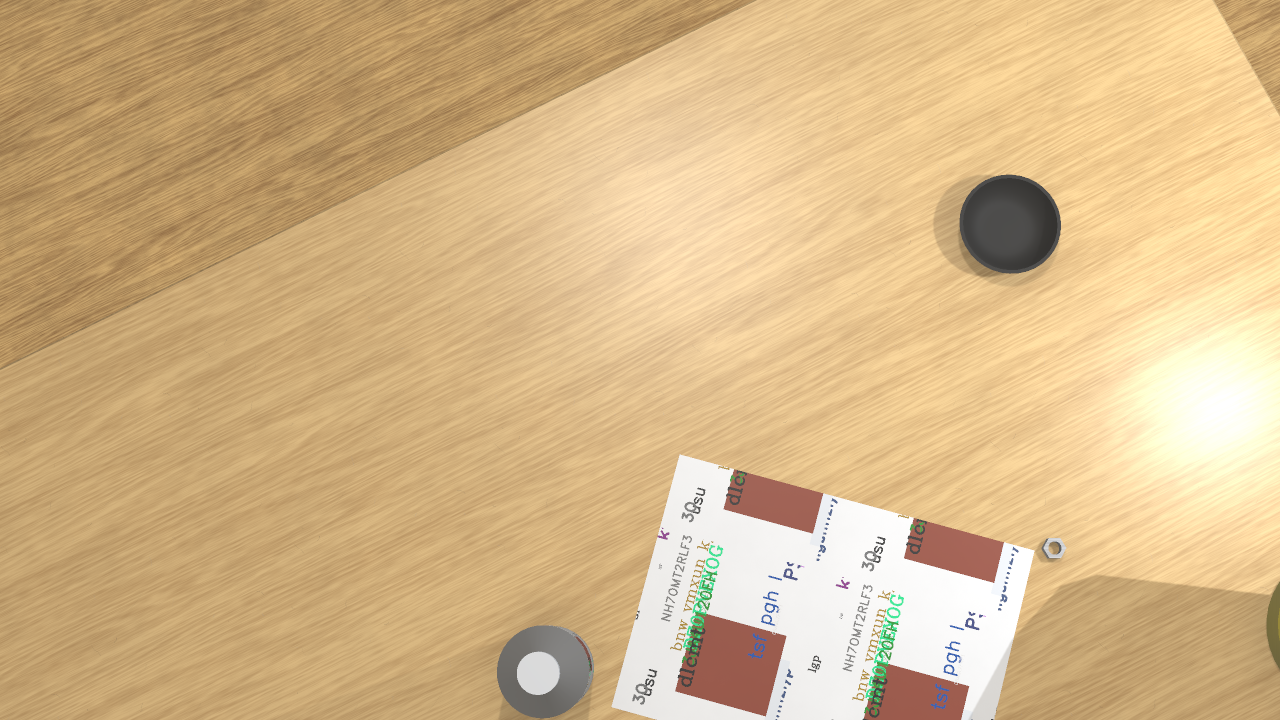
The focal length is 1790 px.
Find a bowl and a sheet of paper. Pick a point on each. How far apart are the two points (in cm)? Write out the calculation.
Bowl: at (1010, 224), depth ≈ 148.5 cm
Sheet of paper: at (815, 609), depth ≈ 144.2 cm
Difference in the image plane ≈ 35.4 cm
Depth difference = 148.5 − 144.2 = 4.3 cm
Distance = √(difference in the image plane² + depth difference²) = √(35.4² + 4.3²) = 35.7 cm
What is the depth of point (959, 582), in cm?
144.5
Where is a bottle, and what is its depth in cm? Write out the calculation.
Position in the image: (545, 670)
Edge pixels: (497, 671), (593, 671)
Span in pixels = 593 − 497 = 96 px
Physical span ≈ 7.0 cm
Distance from the camera = focal length × physical span ÷ span in pixels = 1790 × 7.0 ÷ 96 = 130.5 cm
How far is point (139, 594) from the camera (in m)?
1.448
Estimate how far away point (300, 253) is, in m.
1.490
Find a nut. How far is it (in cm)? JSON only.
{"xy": [1060, 545], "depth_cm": 144.2}
